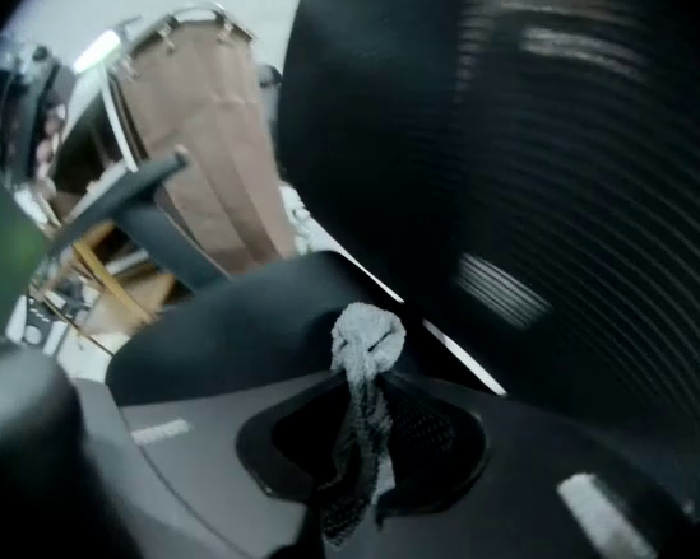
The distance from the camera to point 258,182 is 55.1 cm.
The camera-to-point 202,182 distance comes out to 46.0 cm.
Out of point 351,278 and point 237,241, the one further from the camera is point 237,241.
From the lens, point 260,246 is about 63.5 cm away.
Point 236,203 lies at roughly 51.9 cm from the camera.
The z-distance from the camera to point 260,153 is 55.1 cm.
